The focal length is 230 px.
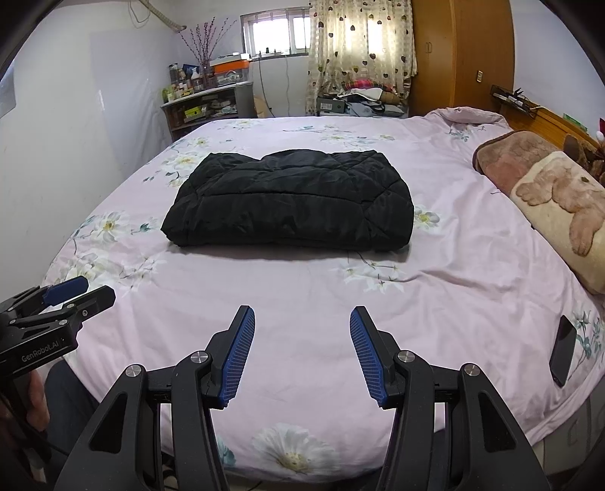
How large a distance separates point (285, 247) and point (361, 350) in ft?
1.11

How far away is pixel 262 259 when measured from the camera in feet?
1.34

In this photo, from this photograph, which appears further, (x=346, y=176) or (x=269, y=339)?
(x=346, y=176)

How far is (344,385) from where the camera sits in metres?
0.25

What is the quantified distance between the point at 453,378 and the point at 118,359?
1.395 ft

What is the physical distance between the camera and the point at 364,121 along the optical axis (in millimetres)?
1079

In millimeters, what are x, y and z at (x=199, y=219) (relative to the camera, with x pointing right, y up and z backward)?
(-184, 62, -393)

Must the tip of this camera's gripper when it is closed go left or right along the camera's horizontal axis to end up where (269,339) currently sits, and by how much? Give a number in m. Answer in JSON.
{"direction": "left", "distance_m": 0.044}

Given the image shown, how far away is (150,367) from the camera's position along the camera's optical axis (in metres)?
0.26

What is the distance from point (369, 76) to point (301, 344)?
2.13 m

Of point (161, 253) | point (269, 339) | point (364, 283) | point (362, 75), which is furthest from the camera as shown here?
point (362, 75)

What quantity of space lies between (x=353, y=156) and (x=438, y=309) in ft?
1.16

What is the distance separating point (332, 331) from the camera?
0.31 m

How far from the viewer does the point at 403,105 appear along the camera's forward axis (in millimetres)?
1579

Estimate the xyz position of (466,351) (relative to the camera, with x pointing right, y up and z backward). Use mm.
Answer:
(240, -142, -251)

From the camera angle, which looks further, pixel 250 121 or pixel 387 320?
pixel 250 121

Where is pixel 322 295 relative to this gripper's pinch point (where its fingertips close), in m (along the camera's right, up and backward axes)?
(0.032, -0.027, -0.223)

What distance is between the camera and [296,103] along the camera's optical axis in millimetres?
1805

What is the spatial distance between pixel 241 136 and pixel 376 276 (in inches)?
35.13

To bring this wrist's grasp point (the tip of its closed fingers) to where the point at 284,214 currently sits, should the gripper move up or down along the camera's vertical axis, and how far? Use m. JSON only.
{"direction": "up", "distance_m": 0.101}

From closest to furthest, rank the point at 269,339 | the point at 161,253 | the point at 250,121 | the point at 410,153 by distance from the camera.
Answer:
the point at 269,339, the point at 161,253, the point at 410,153, the point at 250,121

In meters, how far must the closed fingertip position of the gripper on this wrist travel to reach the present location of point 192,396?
0.08

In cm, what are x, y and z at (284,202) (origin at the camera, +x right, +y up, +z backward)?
(-2.6, 8.6, -38.5)

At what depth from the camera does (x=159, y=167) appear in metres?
0.71

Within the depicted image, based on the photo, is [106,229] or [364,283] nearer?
[364,283]

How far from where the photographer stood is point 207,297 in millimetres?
354

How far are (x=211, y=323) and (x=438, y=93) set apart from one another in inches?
70.39
